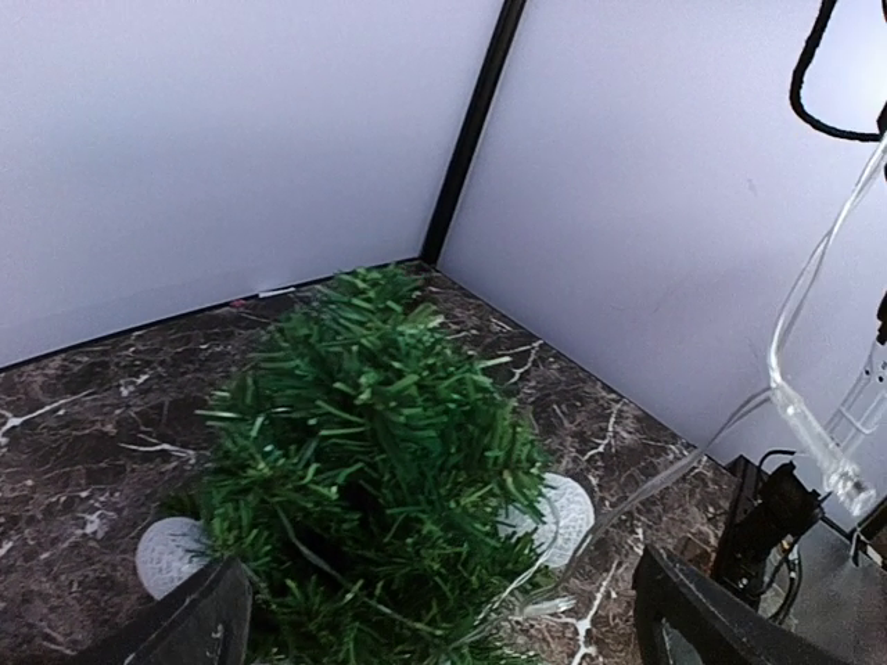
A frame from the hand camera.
If a box is put right beside the foliage at column 370, row 453 on its left-hand side in the picture, is it horizontally closer to the white ball at column 171, row 550 than the foliage at column 370, row 453 is?
A: no B: yes
Answer: B: yes
The arm must reach the foliage at column 370, row 453, starting from the white ball at column 171, row 550; which direction across the image is that, left or right?
A: left B: right
Answer: B: right
